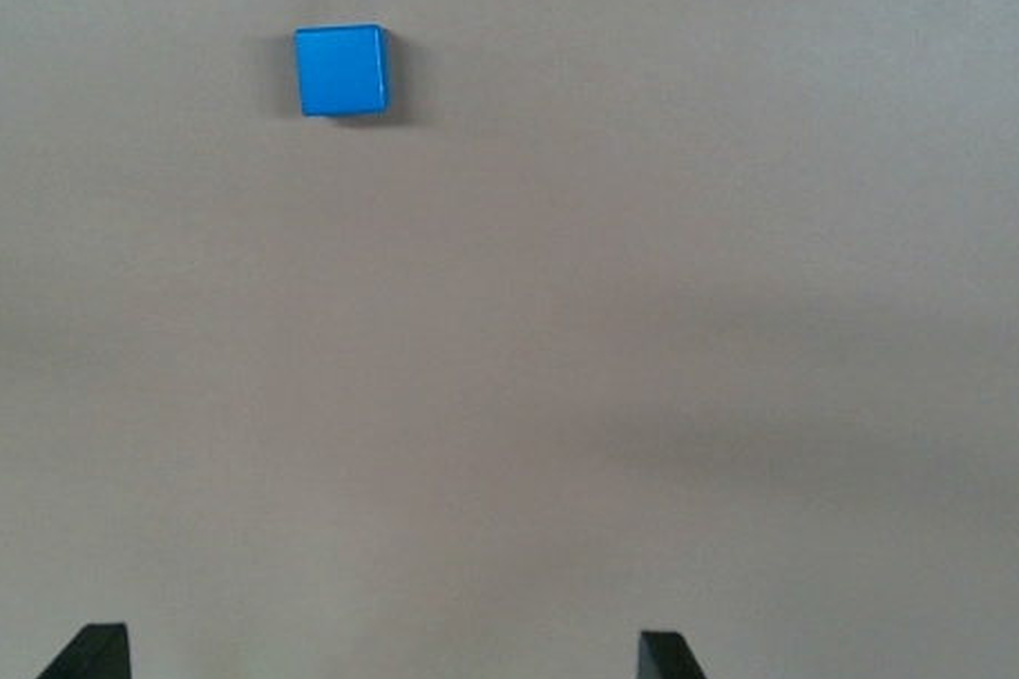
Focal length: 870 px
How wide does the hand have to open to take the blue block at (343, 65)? About 5.3 cm.
